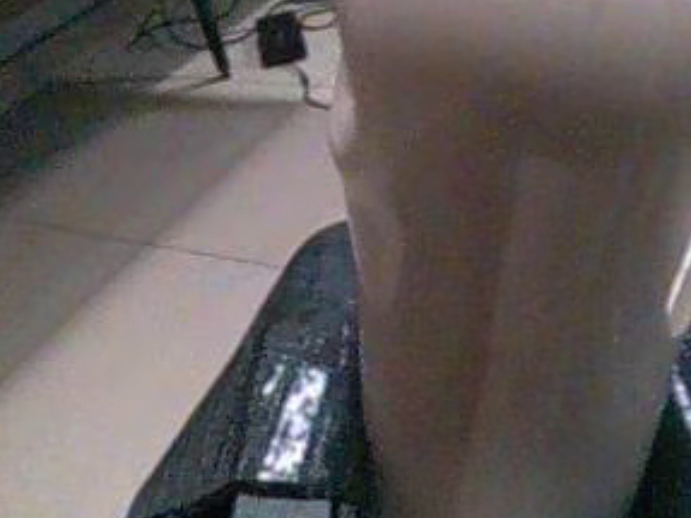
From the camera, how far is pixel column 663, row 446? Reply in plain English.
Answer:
The scene depth at pixel column 663, row 446 is 0.069 meters.
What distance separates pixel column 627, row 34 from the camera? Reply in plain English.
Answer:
The range from the camera to pixel column 627, row 34 is 0.055 meters.
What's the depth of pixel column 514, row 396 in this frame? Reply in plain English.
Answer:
Seen from the camera, pixel column 514, row 396 lies at a depth of 0.057 meters.
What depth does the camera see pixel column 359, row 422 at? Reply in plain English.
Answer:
Pixel column 359, row 422 sits 0.068 meters from the camera.
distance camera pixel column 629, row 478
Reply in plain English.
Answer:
The depth of pixel column 629, row 478 is 0.065 meters.
